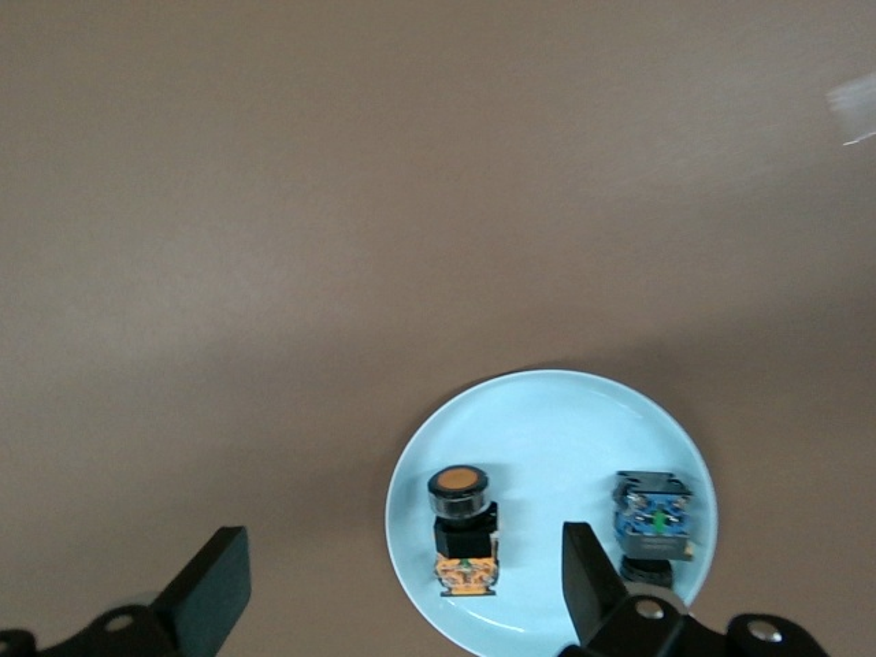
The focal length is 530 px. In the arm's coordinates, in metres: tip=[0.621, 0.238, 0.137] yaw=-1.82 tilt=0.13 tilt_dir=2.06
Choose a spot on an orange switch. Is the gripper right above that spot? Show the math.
Orange switch: pixel (461, 535)
Where the gripper would land: (446, 407)
Gap right in the image ~ 0.009 m
Gap up in the image ~ -0.067 m
Image right, in the arm's axes = (cos(yaw), sin(yaw)) = (cos(-1.82), sin(-1.82)) = (-0.247, -0.969)
Image up, in the arm's axes = (-sin(yaw), cos(yaw)) = (0.969, -0.247)
Move = gap right * image right + gap up * image up = 0.009 * (-0.247, -0.969) + (-0.067) * (0.969, -0.247) = (-0.067, 0.008) m
Target = tip + move = (0.621, 0.238) + (-0.067, 0.008) = (0.554, 0.246) m
Length of the move = sqrt((-0.067)**2 + 0.008**2) = 0.067 m
Lined up (within 0.02 m)? 0.067 >= 0.02, so no
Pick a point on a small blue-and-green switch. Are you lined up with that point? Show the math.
Small blue-and-green switch: pixel (656, 518)
Where the gripper would land: (446, 407)
Gap right in the image ~ 0.113 m
Gap up in the image ~ -0.057 m
Image right, in the arm's axes = (cos(yaw), sin(yaw)) = (cos(-1.82), sin(-1.82)) = (-0.247, -0.969)
Image up, in the arm's axes = (-sin(yaw), cos(yaw)) = (0.969, -0.247)
Move = gap right * image right + gap up * image up = 0.113 * (-0.247, -0.969) + (-0.057) * (0.969, -0.247) = (-0.083, -0.095) m
Target = tip + move = (0.621, 0.238) + (-0.083, -0.095) = (0.538, 0.143) m
Length of the move = sqrt((-0.083)**2 + (-0.095)**2) = 0.126 m
Lined up (within 0.02 m)? 0.126 >= 0.02, so no
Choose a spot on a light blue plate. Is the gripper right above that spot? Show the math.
Light blue plate: pixel (561, 438)
Where the gripper would land: (446, 407)
Gap right in the image ~ 0.065 m
Gap up in the image ~ -0.023 m
Image right, in the arm's axes = (cos(yaw), sin(yaw)) = (cos(-1.82), sin(-1.82)) = (-0.247, -0.969)
Image up, in the arm's axes = (-sin(yaw), cos(yaw)) = (0.969, -0.247)
Move = gap right * image right + gap up * image up = 0.065 * (-0.247, -0.969) + (-0.023) * (0.969, -0.247) = (-0.038, -0.057) m
Target = tip + move = (0.621, 0.238) + (-0.038, -0.057) = (0.583, 0.181) m
Length of the move = sqrt((-0.038)**2 + (-0.057)**2) = 0.069 m
Lined up (within 0.02 m)? 0.069 >= 0.02, so no
